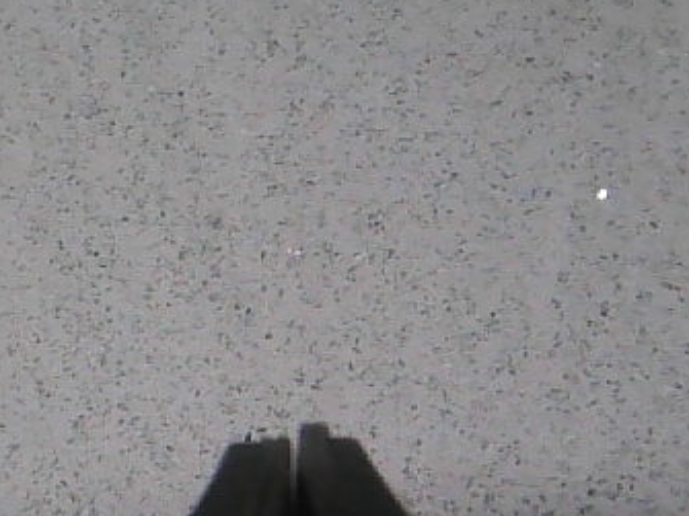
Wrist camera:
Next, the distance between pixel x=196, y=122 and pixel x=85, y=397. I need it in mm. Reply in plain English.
As the crow flies, pixel x=196, y=122 to pixel x=85, y=397 is 125 mm.
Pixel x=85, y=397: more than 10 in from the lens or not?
yep
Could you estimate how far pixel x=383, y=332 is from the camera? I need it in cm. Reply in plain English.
Pixel x=383, y=332 has a depth from the camera of 35.5 cm.
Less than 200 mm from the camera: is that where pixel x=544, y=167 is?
nope
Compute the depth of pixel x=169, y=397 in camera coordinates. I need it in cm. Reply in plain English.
From the lens, pixel x=169, y=397 is about 35.2 cm away.
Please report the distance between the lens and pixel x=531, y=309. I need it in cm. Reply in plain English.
Looking through the camera, pixel x=531, y=309 is about 35.2 cm away.
